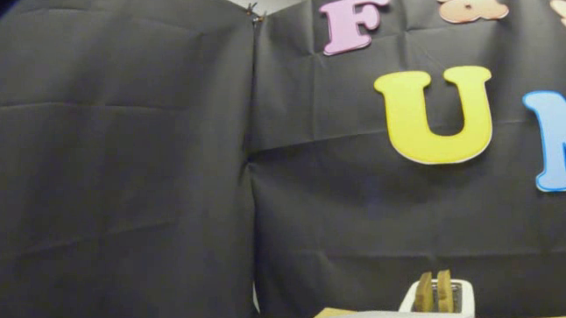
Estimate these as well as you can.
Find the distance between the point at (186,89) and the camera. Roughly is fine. 0.97 meters
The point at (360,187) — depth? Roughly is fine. 0.82 meters
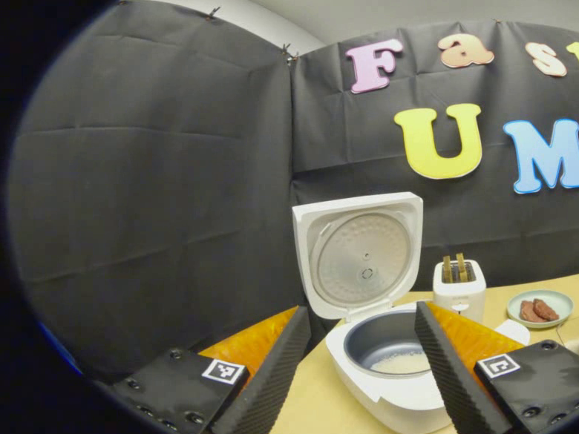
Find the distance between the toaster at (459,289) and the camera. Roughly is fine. 0.42 meters
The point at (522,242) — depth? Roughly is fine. 0.54 meters
